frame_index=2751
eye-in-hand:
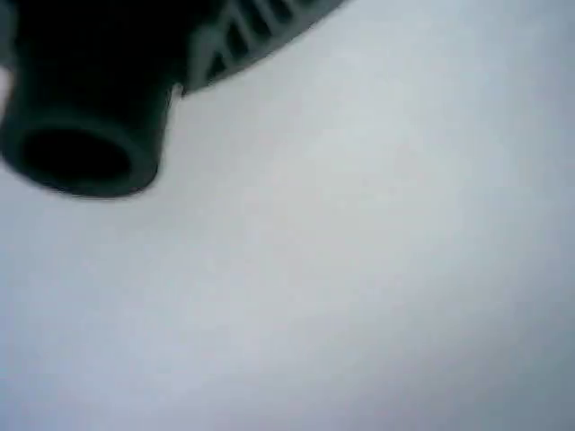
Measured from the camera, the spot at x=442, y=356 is 23 cm away.
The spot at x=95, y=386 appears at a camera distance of 21 cm.
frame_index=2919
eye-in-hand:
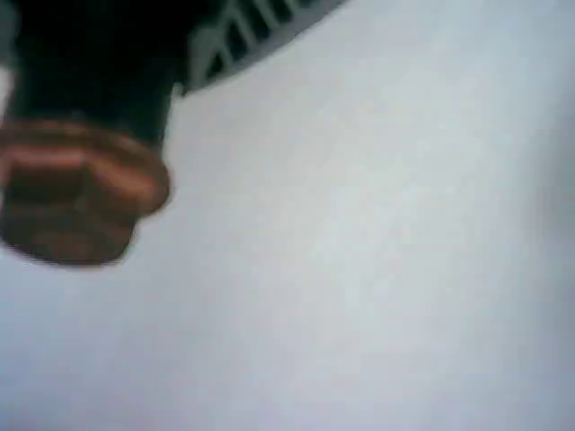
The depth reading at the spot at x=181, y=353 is 27 cm.
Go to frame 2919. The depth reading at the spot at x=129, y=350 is 28 cm.
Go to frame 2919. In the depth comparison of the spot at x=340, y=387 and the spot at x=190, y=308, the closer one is the spot at x=340, y=387.
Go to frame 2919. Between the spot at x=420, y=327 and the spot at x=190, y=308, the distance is 15 cm.
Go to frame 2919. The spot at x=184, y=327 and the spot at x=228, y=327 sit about 3 cm from each other.
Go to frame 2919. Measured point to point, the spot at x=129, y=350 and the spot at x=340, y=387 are 14 cm apart.
